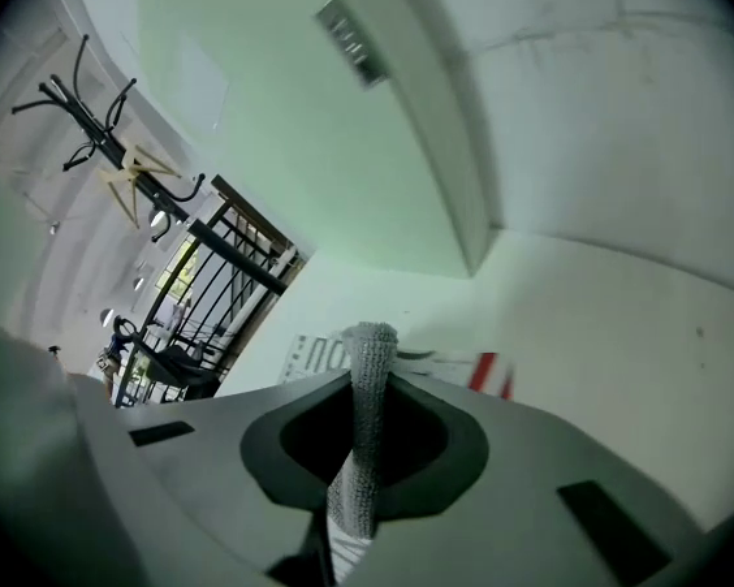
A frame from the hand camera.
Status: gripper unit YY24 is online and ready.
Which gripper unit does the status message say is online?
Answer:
YY24
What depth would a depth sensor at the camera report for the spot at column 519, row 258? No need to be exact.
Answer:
13 centimeters or so.
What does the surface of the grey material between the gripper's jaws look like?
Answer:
It has a bumpy, knitted-looking texture.
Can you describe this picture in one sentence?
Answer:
A gripper holds a piece of grey textured fabric over a pale surface, with a pale green box-like object behind it and a coat stand and black railing off to the left.
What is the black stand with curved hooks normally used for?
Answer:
Hanging coats and other clothes
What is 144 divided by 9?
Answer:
16
